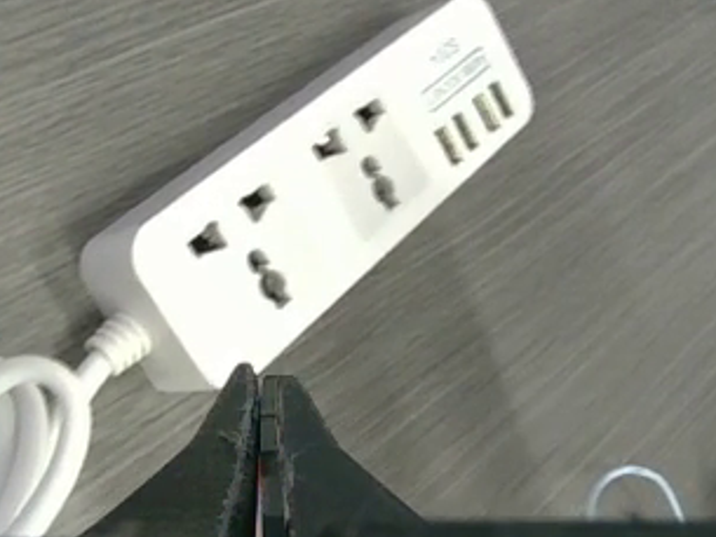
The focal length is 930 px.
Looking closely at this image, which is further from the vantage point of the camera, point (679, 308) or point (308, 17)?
point (679, 308)

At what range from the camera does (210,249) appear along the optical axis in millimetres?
237

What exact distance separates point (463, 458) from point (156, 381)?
12.3 centimetres

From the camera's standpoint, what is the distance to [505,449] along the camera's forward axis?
33.7 centimetres

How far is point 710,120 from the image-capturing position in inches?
17.56

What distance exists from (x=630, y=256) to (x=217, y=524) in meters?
0.337

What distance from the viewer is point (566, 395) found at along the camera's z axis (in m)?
0.361

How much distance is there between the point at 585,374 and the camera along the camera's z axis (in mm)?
370

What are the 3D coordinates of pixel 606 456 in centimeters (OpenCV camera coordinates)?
(9.8, 7.5, 37.3)

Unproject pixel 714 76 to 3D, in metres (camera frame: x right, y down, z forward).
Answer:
(0.170, -0.092, 0.453)

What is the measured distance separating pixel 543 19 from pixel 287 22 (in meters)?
0.128

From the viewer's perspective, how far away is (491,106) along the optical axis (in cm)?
30.7

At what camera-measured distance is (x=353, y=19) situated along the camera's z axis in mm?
310

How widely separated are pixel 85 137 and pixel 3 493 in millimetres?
99

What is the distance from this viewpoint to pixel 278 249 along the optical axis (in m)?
0.245

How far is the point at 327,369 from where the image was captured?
0.290 metres

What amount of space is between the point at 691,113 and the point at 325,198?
24.7cm

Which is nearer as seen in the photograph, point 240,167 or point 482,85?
point 240,167

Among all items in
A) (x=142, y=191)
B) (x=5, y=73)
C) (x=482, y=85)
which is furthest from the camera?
(x=482, y=85)

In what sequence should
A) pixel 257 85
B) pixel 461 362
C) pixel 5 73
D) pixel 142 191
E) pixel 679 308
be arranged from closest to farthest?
pixel 5 73 < pixel 142 191 < pixel 257 85 < pixel 461 362 < pixel 679 308

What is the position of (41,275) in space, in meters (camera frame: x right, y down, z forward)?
(-0.082, 0.002, 0.233)

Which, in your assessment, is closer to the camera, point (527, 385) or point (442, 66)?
point (442, 66)

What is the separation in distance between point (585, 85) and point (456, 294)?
11.9cm
